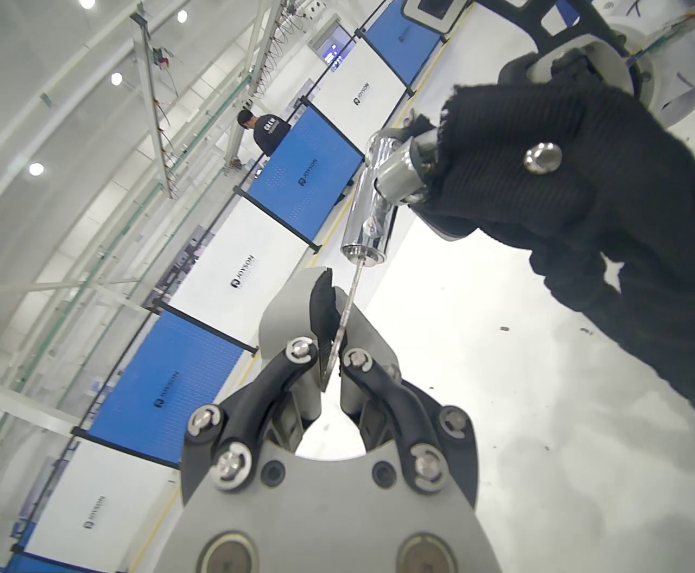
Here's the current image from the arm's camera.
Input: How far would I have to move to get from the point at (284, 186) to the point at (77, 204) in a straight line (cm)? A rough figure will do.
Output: 350 centimetres
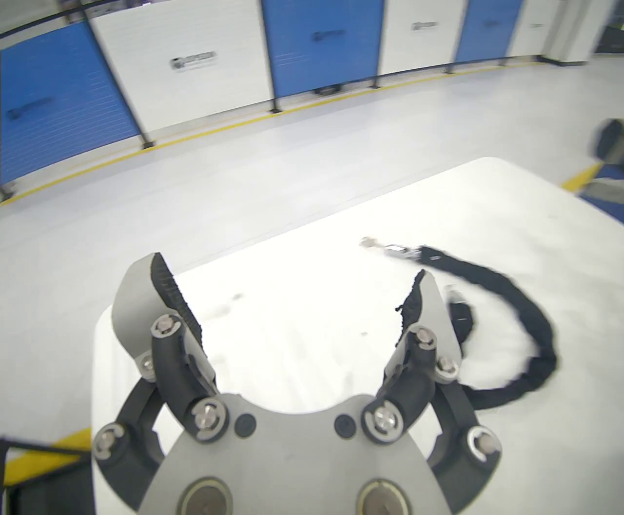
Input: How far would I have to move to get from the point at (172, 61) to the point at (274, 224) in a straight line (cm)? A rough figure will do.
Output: 191 centimetres
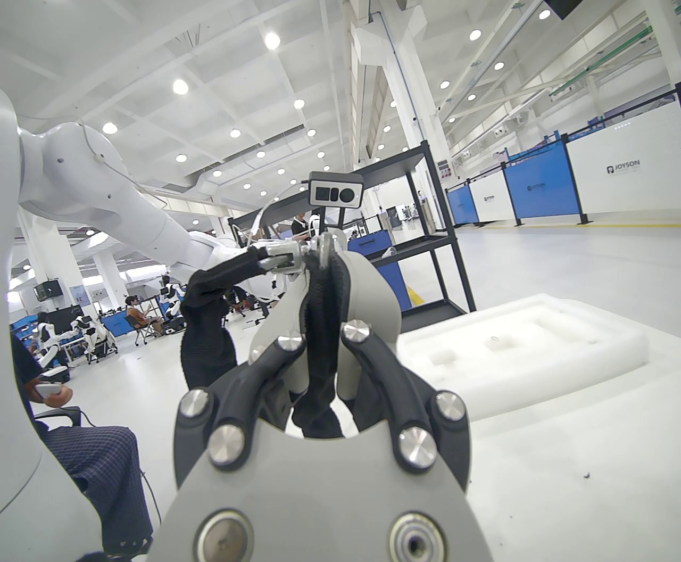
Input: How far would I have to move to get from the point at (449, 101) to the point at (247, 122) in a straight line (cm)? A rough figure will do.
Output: 432 centimetres
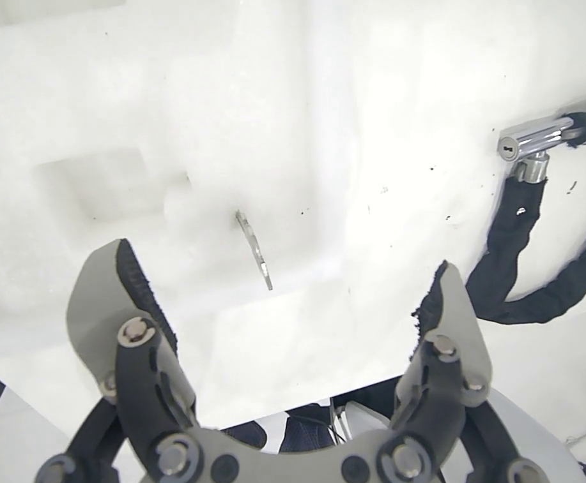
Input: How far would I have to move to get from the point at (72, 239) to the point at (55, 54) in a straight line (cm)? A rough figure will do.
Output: 8 centimetres
